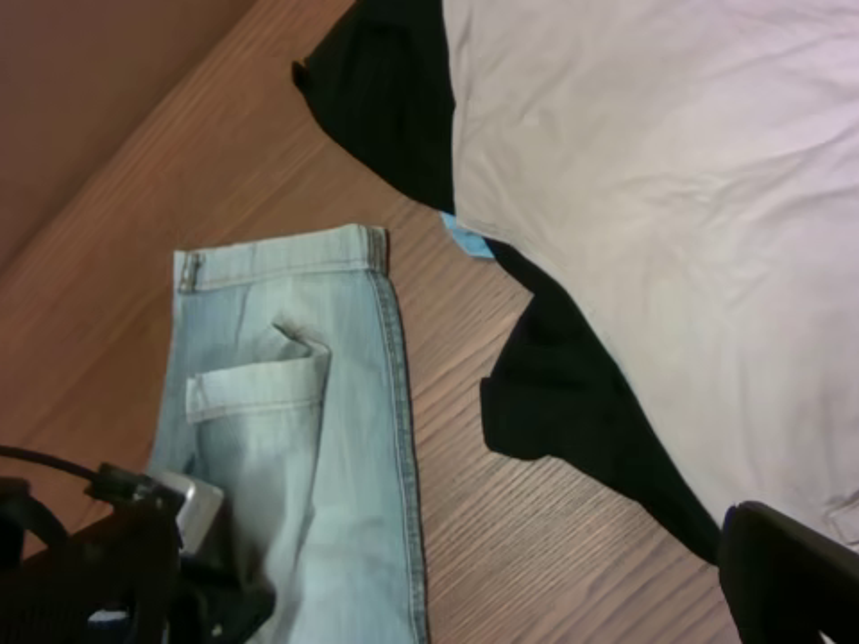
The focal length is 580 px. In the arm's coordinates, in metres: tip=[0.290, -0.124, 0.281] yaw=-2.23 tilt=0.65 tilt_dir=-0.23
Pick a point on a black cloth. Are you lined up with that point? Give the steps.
Black cloth: pixel (562, 412)
Going straight down, the gripper lands at: (584, 445)
Error right in the image ≈ -0.012 m
Error up in the image ≈ 0.020 m
Image right, in the arm's axes = (cos(yaw), sin(yaw)) = (cos(-2.23), sin(-2.23)) = (-0.612, -0.790)
Image up, in the arm's axes = (-sin(yaw), cos(yaw)) = (0.790, -0.612)
Move = error right · image right + error up · image up = -0.012 · (-0.612, -0.790) + 0.020 · (0.790, -0.612) = (0.023, -0.003) m
Goal = tip + move = (0.290, -0.124) + (0.023, -0.003) = (0.313, -0.127) m
Length of the move = √(0.023² + (-0.003)²) = 0.023 m
Lined up (within 0.02 m)? 0.023 ≥ 0.02, so no
